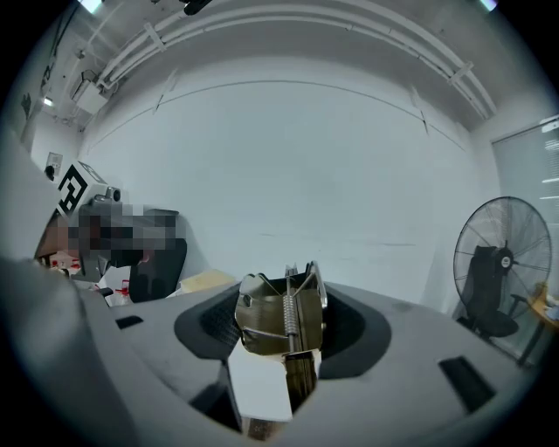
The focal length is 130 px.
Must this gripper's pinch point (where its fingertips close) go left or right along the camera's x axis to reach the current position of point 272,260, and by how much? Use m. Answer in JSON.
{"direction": "left", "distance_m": 0.040}

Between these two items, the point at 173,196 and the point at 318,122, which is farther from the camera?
the point at 173,196

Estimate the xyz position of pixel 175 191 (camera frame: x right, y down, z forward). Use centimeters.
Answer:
(-69.1, -18.6, 71.8)

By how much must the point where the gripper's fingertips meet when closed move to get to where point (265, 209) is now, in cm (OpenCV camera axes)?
(-7.6, -11.1, 58.3)

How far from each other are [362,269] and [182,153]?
1.354 m

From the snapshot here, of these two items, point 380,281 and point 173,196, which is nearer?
point 380,281

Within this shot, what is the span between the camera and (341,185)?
666 millimetres

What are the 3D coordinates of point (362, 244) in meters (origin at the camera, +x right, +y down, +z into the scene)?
(0.461, 0.140, 0.665)

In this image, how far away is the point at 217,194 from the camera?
70.1 centimetres

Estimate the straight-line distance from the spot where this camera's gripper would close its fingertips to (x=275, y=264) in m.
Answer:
0.617

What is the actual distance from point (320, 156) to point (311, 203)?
0.884ft

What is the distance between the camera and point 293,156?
26.60 inches

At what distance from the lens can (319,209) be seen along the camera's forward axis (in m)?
0.675

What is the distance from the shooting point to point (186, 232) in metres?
0.722

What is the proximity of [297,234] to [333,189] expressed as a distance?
31.0 cm

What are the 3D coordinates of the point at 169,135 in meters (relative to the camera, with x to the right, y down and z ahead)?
(-0.839, -0.634, 0.709)

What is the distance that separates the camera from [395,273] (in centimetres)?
65.6

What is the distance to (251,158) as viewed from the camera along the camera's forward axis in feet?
2.250

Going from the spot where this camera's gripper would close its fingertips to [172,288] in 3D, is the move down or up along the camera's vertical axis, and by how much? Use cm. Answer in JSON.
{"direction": "down", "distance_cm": 33.1}

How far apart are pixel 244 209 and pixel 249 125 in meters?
0.510

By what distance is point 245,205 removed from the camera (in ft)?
2.278

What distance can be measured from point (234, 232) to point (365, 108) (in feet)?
3.860

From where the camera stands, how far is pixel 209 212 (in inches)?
27.88

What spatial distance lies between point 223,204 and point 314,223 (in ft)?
1.683
